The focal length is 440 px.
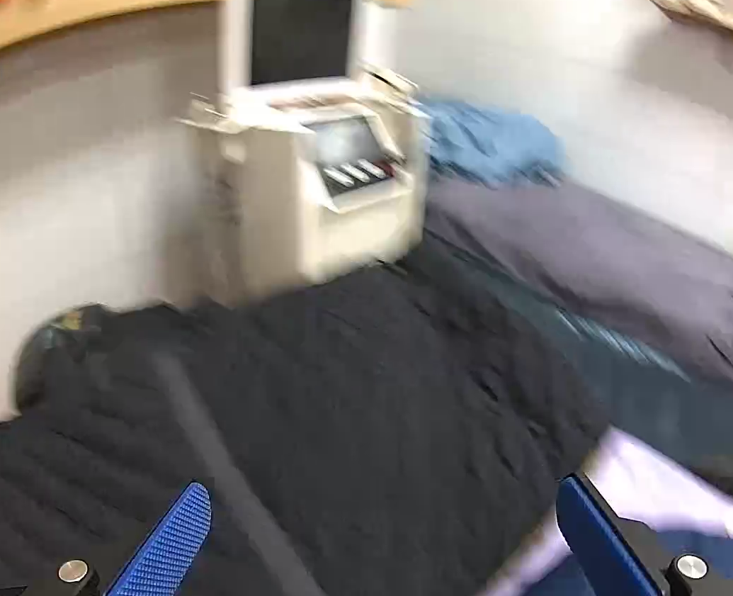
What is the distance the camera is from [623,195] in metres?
1.450

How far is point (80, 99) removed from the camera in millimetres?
771

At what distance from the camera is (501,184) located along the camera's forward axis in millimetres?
1386

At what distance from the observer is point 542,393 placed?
0.297m

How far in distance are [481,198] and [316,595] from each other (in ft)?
4.053

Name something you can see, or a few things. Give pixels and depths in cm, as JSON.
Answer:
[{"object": "black quilted coat", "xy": [314, 443], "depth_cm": 25.9}, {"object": "screen", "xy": [324, 146], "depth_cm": 81.6}]

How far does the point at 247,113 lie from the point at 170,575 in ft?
2.944

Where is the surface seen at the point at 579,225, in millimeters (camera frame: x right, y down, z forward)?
(621, -227, 1157)

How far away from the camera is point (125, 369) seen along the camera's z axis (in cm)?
28.2

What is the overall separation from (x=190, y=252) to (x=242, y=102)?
22.55 inches

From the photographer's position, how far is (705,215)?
1.185 meters

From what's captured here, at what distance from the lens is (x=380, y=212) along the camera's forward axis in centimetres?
91.2

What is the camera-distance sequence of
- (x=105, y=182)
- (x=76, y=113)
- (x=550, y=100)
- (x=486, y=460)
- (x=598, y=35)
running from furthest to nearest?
(x=550, y=100) > (x=598, y=35) > (x=105, y=182) > (x=76, y=113) > (x=486, y=460)

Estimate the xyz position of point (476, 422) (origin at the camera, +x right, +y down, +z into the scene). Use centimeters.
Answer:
(7.6, 8.5, 28.4)

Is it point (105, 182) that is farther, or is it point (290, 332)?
point (105, 182)

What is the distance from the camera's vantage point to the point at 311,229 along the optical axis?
82.3 cm

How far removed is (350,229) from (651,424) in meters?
0.879

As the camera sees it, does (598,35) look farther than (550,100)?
No
